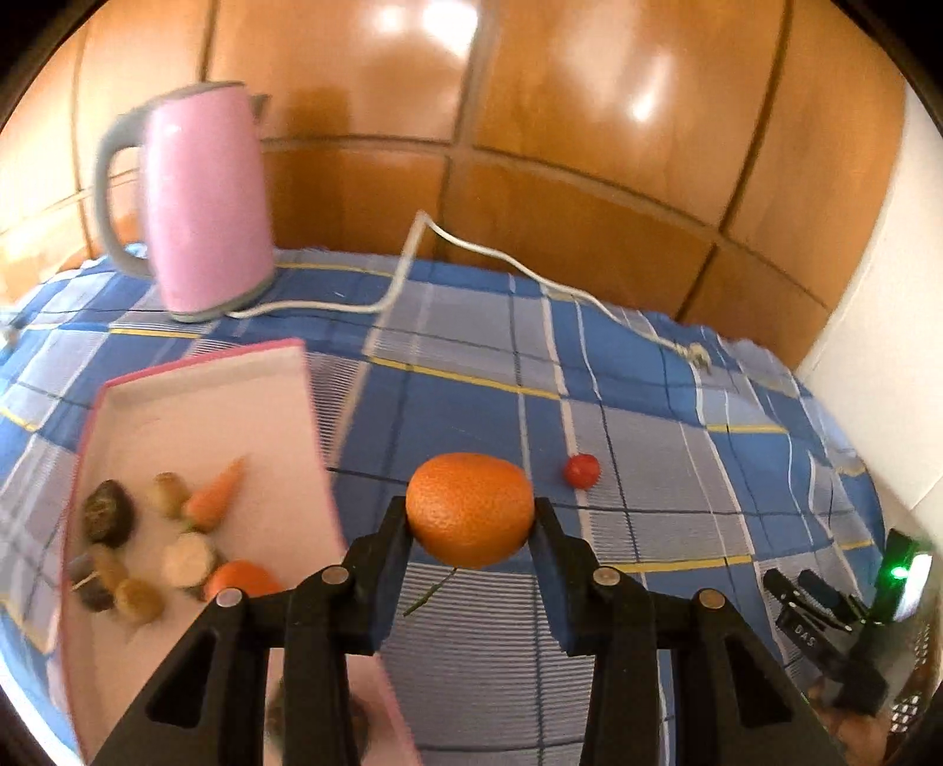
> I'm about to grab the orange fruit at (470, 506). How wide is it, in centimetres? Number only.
3.7
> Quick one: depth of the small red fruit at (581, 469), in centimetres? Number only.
23.5
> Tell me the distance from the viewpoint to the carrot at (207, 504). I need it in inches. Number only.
6.1
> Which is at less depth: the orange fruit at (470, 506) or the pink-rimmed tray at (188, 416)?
orange fruit
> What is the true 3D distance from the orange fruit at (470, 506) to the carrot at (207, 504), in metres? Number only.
0.156
